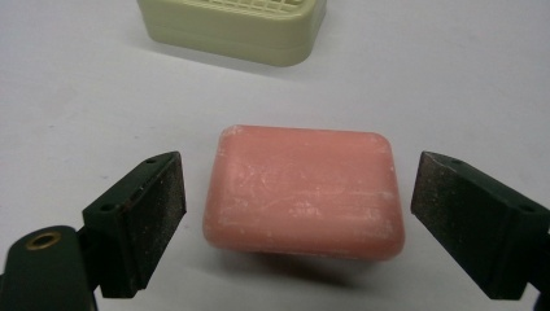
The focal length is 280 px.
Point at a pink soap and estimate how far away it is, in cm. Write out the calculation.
Position in the image: (302, 198)
Opposite edges: (210, 184), (399, 198)
Size in pixels = sqrt((399 - 210)^2 + (198 - 184)^2) = 190 px
Real size: about 7.3 cm
Depth = focal length * real size / size in pixels = 280 * 7.3 / 190 = 10.8 cm
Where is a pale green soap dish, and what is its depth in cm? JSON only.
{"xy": [257, 30], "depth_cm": 16.9}
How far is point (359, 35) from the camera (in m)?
0.202
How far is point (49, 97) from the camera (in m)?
0.175
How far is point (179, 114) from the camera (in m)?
0.167
